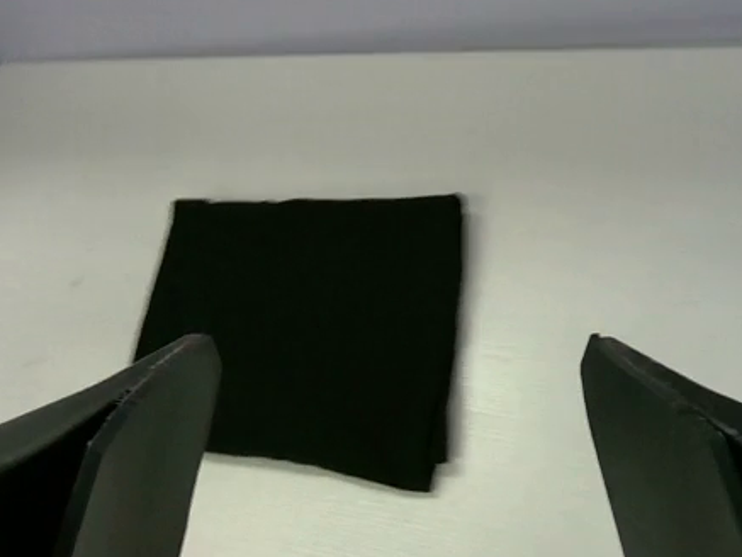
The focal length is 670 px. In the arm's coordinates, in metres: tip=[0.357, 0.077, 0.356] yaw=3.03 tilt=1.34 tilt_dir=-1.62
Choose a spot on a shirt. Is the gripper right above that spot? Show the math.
Shirt: pixel (308, 335)
Where the gripper would land: (540, 522)
Error right in the picture ~ -0.178 m
Error up in the picture ~ 0.152 m
Picture right, in the arm's axes = (cos(yaw), sin(yaw)) = (cos(3.03), sin(3.03)) = (-0.994, 0.111)
Picture up, in the arm's axes = (-sin(yaw), cos(yaw)) = (-0.111, -0.994)
Move = error right * picture right + error up * picture up = -0.178 * (-0.994, 0.111) + 0.152 * (-0.111, -0.994) = (0.160, -0.171) m
Target = tip + move = (0.357, 0.077) + (0.160, -0.171) = (0.517, -0.094) m
Distance to move = sqrt(0.160**2 + (-0.171)**2) = 0.234 m
Lined up (within 0.02 m)? 0.234 >= 0.02, so no
